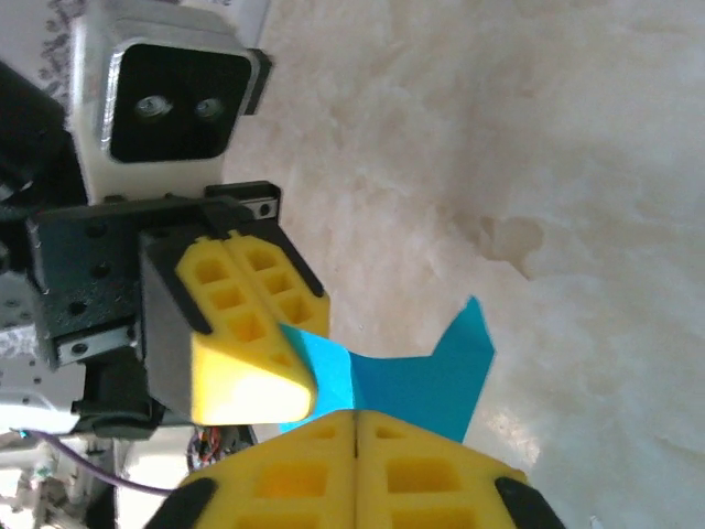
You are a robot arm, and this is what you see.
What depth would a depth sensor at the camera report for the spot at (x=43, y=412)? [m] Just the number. 0.375
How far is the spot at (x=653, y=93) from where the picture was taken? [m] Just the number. 0.173
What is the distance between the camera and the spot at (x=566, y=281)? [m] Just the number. 0.191
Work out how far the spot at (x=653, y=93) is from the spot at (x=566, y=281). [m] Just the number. 0.083
